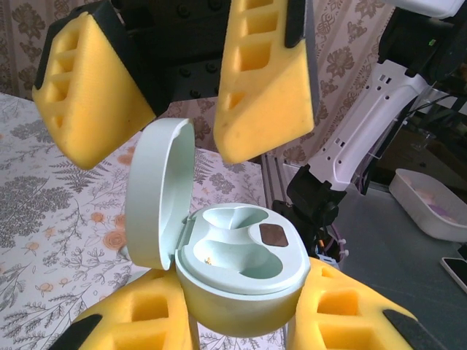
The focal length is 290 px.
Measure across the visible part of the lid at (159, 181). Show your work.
Actual size ≈ 4.1 cm
Edge pixels: (149, 267), (168, 118)
Size in pixels = √((168 - 149)² + (267 - 118)²) = 150 px
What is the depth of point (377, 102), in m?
0.389
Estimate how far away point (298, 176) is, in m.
0.477
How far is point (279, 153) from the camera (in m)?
0.807
